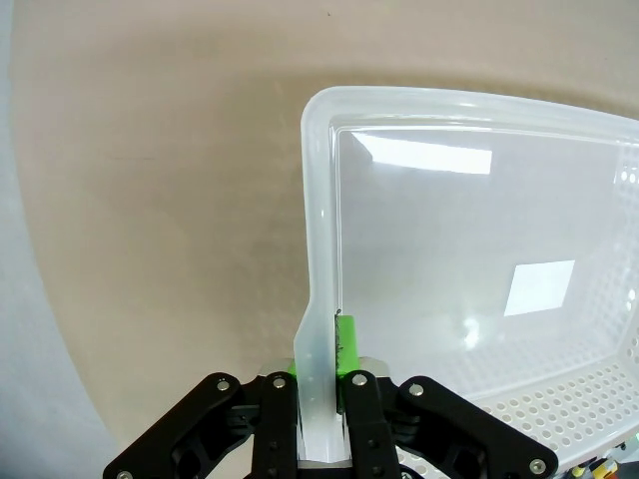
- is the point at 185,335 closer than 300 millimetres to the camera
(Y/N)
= Y
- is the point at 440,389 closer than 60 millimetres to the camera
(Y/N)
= N
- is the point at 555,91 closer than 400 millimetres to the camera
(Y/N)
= Y
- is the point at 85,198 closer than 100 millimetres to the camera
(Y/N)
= N
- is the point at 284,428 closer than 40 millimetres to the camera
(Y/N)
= N
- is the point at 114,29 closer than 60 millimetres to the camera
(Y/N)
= N
